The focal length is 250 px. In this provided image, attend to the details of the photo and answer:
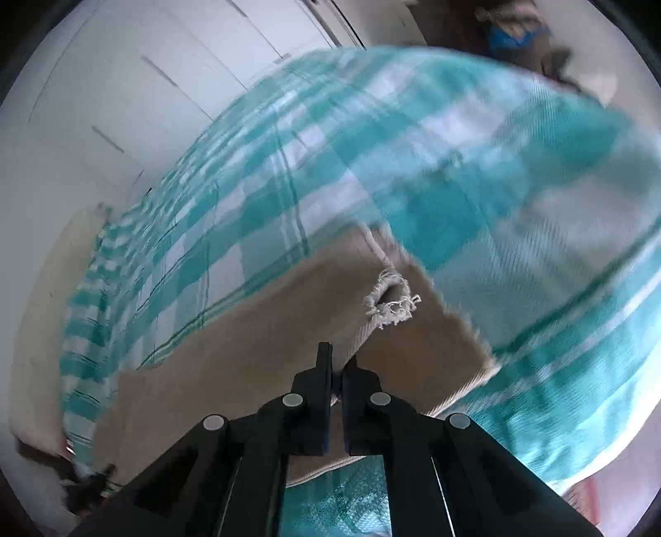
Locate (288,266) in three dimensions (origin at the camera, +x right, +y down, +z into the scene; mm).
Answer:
(-50, -18, 272)

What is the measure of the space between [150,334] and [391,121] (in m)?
0.584

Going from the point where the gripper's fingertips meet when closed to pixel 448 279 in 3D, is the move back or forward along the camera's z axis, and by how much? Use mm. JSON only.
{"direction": "forward", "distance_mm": 36}

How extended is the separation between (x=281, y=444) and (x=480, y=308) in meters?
0.138

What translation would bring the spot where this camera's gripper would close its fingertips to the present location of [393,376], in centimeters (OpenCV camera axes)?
(3.2, 1.6, 0.7)

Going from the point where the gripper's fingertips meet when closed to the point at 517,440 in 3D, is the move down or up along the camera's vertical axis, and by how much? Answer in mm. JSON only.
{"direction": "down", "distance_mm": 49}

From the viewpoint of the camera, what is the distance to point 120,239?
3.592 feet

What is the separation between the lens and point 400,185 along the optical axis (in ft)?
0.776

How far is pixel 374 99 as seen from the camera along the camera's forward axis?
1.096ft

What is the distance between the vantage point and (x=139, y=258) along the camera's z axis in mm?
758

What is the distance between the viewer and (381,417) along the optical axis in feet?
0.239

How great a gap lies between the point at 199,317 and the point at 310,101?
1.707 feet

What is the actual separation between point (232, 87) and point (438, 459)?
2.423 meters

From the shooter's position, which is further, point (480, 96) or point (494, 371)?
point (480, 96)

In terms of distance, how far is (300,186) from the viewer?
1.103ft

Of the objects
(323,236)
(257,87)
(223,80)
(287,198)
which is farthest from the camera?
(223,80)

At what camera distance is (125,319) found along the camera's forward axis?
1.918 ft

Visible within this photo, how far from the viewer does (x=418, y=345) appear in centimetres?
13.9

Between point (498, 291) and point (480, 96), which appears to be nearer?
point (498, 291)

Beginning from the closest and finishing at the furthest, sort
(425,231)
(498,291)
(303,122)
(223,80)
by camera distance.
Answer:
(498,291)
(425,231)
(303,122)
(223,80)

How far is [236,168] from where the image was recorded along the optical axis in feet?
1.700

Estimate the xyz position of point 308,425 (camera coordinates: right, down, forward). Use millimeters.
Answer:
(-9, 46, 74)

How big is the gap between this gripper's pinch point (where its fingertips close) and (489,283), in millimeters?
108

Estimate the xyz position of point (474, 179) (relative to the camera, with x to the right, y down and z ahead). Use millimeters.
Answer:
(124, -93, 191)

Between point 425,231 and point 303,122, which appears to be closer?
point 425,231

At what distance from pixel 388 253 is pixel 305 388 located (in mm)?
121

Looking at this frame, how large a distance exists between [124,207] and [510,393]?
9.997 ft
